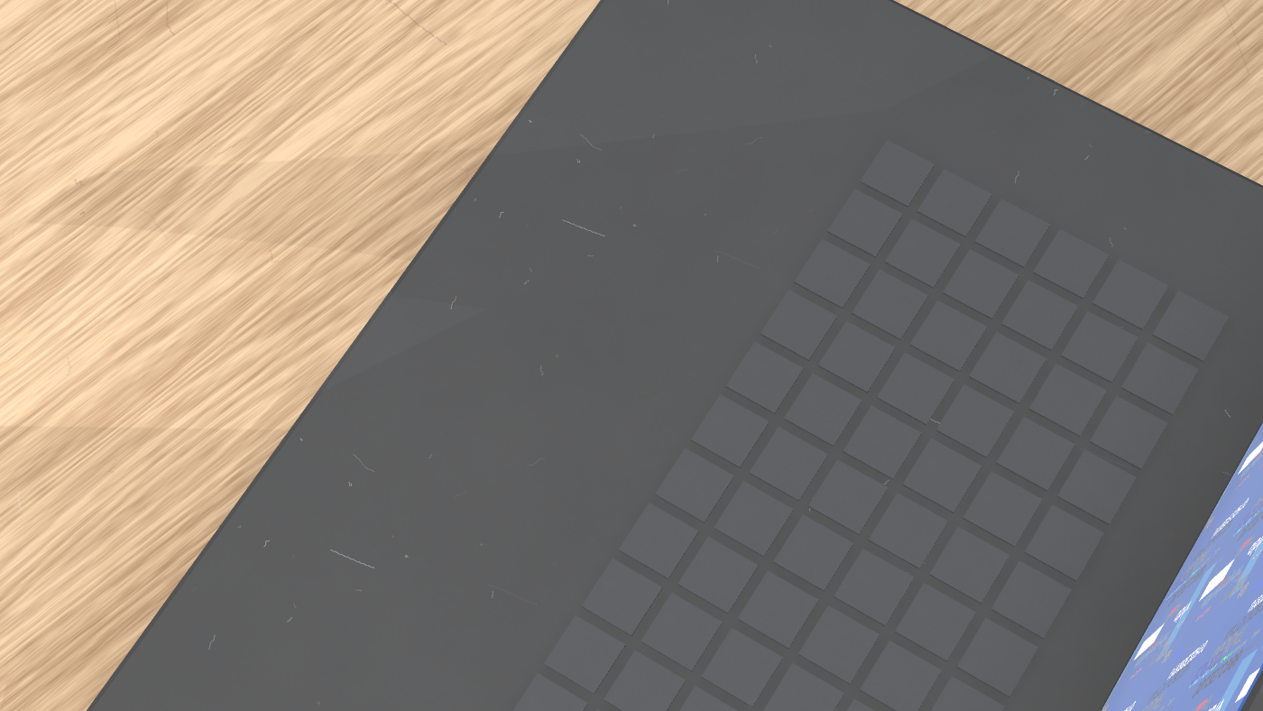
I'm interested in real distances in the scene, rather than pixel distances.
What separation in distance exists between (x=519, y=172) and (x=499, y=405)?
0.074 m

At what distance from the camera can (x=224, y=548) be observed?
0.682 meters

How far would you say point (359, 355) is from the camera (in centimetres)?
70.4

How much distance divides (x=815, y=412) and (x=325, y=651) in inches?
5.93

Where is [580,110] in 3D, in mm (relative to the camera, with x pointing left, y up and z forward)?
(15, 73, 734)

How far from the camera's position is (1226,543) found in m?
0.601

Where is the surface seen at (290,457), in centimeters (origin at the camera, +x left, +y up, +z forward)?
(9.5, -2.9, 69.2)

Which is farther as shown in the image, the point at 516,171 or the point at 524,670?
the point at 516,171

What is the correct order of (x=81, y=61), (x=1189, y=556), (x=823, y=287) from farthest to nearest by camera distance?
(x=81, y=61)
(x=823, y=287)
(x=1189, y=556)

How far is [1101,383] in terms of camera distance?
0.694 metres

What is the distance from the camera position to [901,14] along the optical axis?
744 mm

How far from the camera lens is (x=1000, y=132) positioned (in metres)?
0.727

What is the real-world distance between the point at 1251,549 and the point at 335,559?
0.836ft

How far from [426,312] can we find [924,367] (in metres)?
0.143

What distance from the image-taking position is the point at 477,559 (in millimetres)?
678

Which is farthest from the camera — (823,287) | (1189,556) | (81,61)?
(81,61)

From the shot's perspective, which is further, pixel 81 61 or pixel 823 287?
pixel 81 61

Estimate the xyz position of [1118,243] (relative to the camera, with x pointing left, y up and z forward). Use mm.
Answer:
(-140, 32, 711)

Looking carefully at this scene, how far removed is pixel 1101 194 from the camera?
71.8 cm

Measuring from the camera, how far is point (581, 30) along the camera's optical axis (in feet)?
2.449

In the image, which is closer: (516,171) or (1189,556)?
(1189,556)

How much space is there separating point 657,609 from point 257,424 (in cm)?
13.0

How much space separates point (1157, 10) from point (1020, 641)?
212mm
